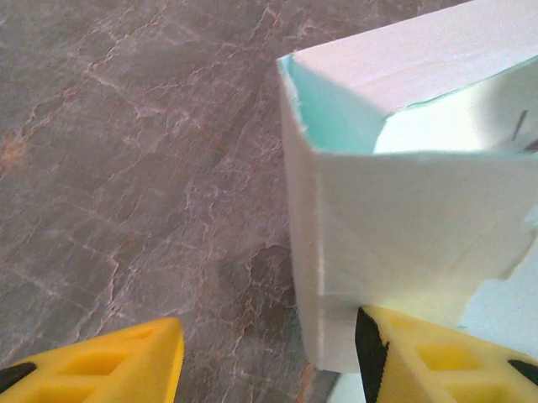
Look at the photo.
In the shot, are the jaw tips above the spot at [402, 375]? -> yes
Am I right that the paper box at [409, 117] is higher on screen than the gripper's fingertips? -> yes
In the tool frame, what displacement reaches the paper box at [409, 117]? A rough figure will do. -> right 0.03m; up 0.06m; forward 0.01m
